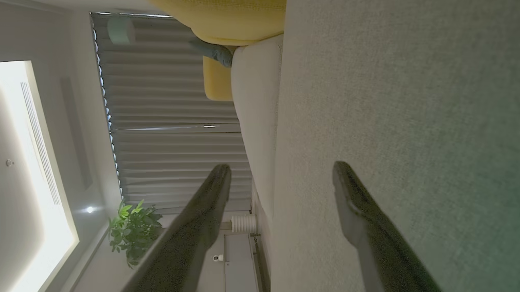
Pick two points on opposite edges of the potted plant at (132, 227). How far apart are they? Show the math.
Physical span ≈ 70.1 cm
Opposite edges: (115, 251), (148, 207)
Span in pixels = sqrt((148 - 115)^2 + (251 - 207)^2) = 55 px
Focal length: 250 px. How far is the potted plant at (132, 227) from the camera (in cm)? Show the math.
Depth = focal length * physical span / span in pixels = 250 * 70.1 / 55 = 318.6 cm
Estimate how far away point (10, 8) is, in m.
2.25
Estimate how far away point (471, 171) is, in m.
0.10
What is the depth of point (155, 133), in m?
3.75
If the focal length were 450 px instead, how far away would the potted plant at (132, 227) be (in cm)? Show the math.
Depth = focal length * physical span / span in pixels = 450 * 70.1 / 55 = 573.5 cm
